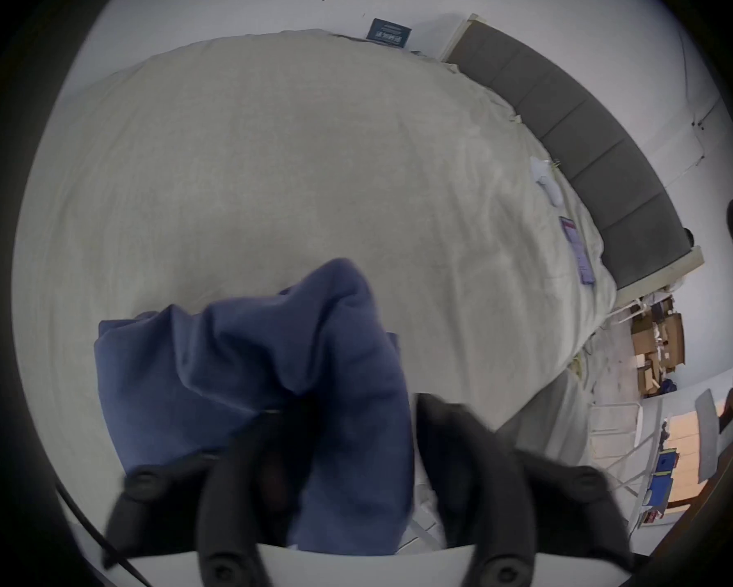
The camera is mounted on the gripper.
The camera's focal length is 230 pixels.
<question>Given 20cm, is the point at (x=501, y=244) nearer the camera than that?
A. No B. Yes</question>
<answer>A. No</answer>
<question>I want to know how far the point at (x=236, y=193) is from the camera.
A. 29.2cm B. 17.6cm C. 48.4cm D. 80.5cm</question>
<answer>B. 17.6cm</answer>
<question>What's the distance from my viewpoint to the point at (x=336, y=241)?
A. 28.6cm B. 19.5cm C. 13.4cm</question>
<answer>B. 19.5cm</answer>
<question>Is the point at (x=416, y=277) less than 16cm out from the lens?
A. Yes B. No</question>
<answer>B. No</answer>
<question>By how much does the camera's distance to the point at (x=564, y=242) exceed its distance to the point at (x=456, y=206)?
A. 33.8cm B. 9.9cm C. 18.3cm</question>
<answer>B. 9.9cm</answer>
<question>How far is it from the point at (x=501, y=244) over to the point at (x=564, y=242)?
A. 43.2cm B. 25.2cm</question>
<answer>B. 25.2cm</answer>
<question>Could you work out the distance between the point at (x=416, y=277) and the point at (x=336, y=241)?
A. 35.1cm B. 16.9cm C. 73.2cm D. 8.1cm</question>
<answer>D. 8.1cm</answer>
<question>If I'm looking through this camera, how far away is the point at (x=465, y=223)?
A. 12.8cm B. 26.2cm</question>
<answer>B. 26.2cm</answer>
